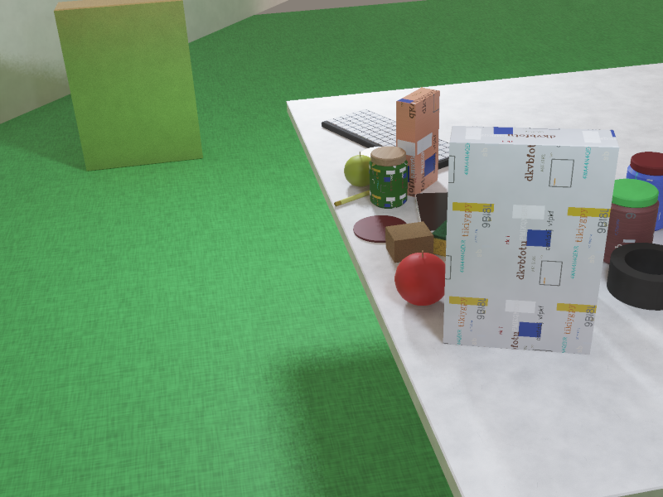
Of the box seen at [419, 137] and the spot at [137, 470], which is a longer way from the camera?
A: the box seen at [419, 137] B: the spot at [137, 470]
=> B
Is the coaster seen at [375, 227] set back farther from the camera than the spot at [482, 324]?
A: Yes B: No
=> A
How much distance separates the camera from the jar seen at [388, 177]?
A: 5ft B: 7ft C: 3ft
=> A
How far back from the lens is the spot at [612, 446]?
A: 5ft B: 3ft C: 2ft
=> B
